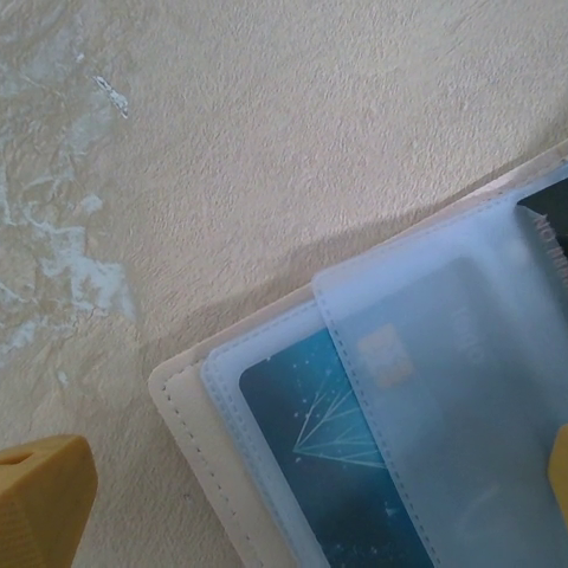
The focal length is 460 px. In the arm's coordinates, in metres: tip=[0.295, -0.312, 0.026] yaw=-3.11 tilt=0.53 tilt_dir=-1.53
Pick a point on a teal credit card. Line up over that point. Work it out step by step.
Teal credit card: pixel (318, 432)
Where the gripper would land: (317, 449)
Offset right in the picture ≈ 0.000 m
Offset up in the picture ≈ 0.005 m
Picture right, in the arm's axes = (cos(yaw), sin(yaw)) = (cos(-3.11), sin(-3.11)) = (-1.000, -0.032)
Picture up, in the arm's axes = (-sin(yaw), cos(yaw)) = (0.032, -1.000)
Move = offset right * picture right + offset up * picture up = 0.000 * (-1.000, -0.032) + 0.005 * (0.032, -1.000) = (0.000, -0.005) m
Target = tip + move = (0.295, -0.312) + (0.000, -0.005) = (0.295, -0.317) m
Length of the move = sqrt(0.000^2 + (-0.005)^2) = 0.005 m
Lined up already (within 0.02 m)? 0.005 < 0.02, so yes
